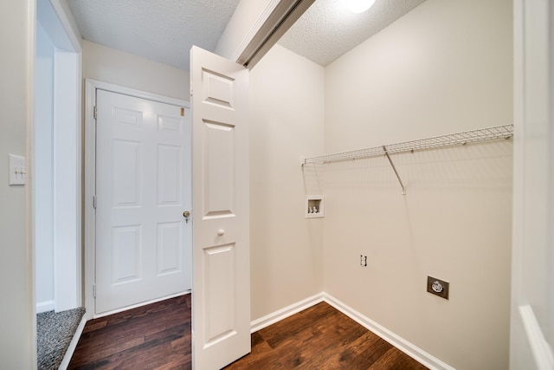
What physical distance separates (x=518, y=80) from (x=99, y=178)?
8.43ft

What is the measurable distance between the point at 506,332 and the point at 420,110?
1.39m

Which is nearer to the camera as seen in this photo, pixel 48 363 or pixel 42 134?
pixel 48 363

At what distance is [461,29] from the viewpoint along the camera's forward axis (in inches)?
46.4

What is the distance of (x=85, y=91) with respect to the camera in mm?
1666

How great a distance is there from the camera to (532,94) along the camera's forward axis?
383 mm

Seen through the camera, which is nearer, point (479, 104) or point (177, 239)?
point (479, 104)

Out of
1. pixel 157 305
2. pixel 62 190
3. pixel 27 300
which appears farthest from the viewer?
pixel 157 305

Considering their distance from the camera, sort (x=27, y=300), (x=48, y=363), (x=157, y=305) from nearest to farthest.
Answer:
(x=27, y=300) < (x=48, y=363) < (x=157, y=305)

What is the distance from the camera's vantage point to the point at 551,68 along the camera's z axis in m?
0.33

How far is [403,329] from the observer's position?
1423mm

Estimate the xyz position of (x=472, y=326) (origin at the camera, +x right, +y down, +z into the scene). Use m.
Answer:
(1.17, 0.85, 1.14)

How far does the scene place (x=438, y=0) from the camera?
4.18 feet

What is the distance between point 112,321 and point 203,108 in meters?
2.04

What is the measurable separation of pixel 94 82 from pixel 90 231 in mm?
1336

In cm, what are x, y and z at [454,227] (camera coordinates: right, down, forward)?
(113, 27, 121)

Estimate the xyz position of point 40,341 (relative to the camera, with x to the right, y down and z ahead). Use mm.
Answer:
(-1539, 1019, 1230)

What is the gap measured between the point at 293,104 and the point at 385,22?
94cm

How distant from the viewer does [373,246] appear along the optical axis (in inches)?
64.0

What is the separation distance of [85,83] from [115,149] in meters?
0.59

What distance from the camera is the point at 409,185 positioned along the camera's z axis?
55.5 inches

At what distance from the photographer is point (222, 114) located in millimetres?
1264

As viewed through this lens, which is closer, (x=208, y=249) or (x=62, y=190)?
(x=208, y=249)
